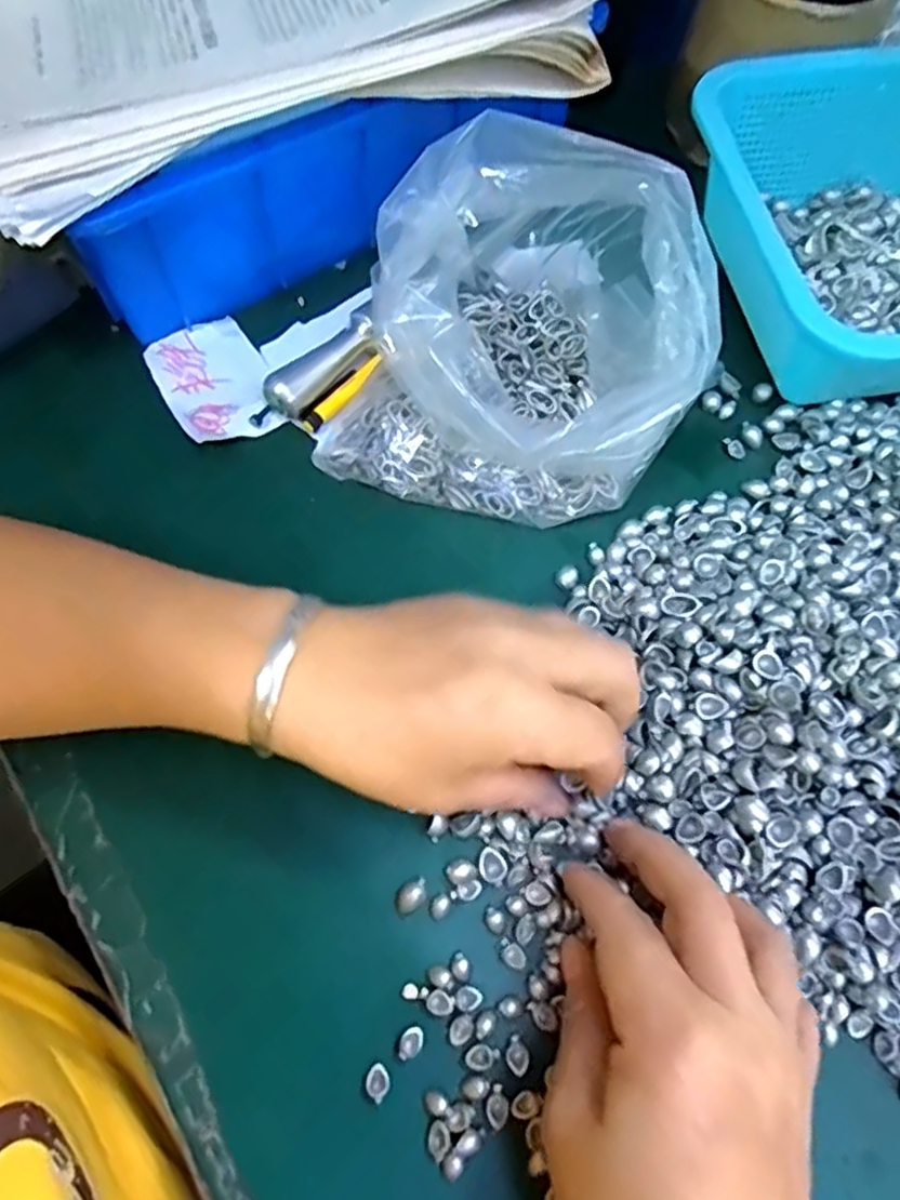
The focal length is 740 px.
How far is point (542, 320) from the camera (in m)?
0.28
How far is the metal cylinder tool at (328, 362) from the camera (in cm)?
36.3
